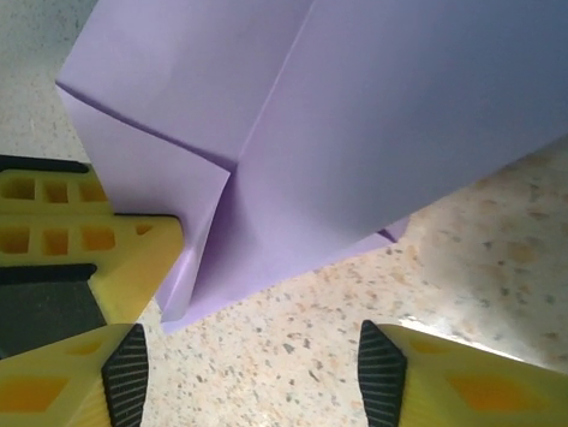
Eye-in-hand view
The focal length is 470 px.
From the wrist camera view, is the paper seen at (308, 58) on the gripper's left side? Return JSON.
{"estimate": false}

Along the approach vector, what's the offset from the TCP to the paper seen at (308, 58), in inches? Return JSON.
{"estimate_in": 2.2}

